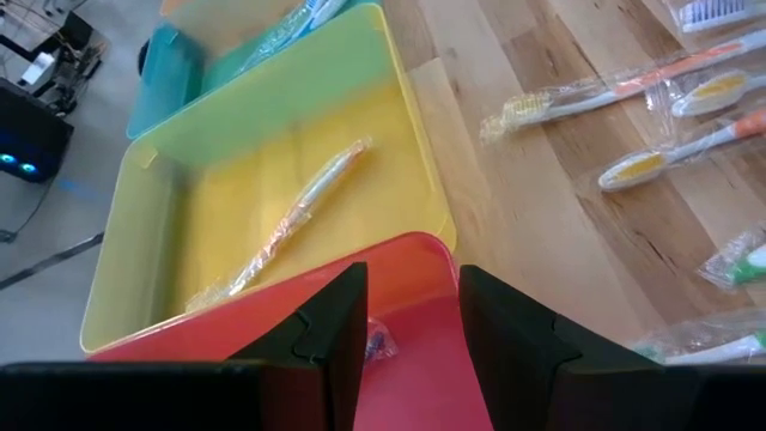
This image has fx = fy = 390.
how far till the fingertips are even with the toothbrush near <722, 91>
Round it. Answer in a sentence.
The approach-axis offset between the TCP and the toothbrush near <722, 91> is 11 cm.
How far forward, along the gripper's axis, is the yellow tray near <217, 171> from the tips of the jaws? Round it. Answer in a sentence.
Counting only the direction the gripper points, the yellow tray near <217, 171> is ahead of the jaw tips by 27 cm.
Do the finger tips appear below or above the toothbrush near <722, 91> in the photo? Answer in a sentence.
In the photo, the finger tips are below the toothbrush near <722, 91>.
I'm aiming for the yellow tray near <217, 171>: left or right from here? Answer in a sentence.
Compared with the jaws, the yellow tray near <217, 171> is off to the left.
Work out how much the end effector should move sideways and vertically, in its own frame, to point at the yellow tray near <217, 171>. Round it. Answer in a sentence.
Aligning the claw with the yellow tray near <217, 171> in the gripper's frame takes 18 cm to the left and 3 cm down.
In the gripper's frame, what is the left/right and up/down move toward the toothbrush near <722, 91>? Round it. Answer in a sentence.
In the tool frame, pointing the fingers straight at the toothbrush near <722, 91> calls for a shift of 16 cm to the right and 5 cm up.
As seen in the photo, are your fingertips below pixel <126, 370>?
No.
